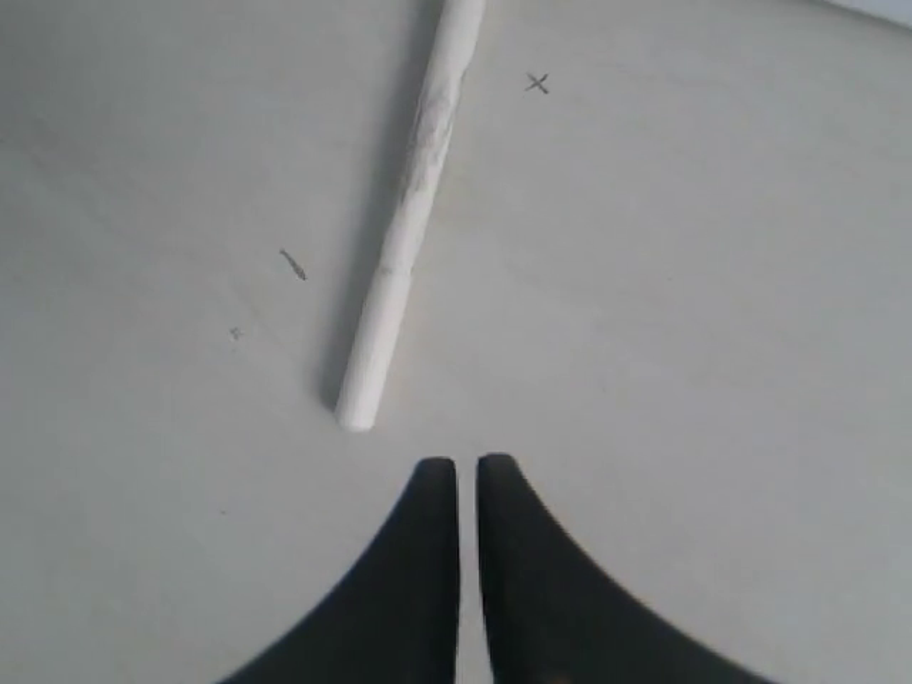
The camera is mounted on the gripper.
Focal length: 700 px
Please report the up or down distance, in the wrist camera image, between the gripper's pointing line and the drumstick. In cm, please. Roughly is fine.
Up: 1cm

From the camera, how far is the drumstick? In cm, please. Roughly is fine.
25cm

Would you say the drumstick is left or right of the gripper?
Left

